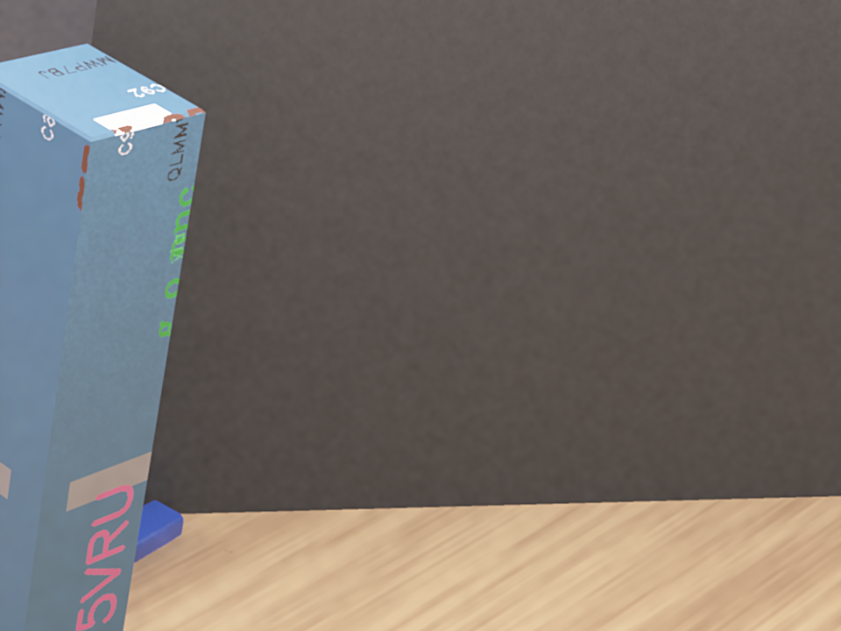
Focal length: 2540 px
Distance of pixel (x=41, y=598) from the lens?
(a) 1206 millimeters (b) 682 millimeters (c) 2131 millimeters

b

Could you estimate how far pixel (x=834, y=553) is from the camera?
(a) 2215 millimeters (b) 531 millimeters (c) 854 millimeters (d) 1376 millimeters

c

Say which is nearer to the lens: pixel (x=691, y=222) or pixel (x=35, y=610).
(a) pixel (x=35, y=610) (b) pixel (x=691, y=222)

a

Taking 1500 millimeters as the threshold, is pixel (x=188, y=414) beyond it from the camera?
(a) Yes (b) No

b

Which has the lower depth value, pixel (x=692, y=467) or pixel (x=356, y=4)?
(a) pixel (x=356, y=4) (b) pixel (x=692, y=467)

a

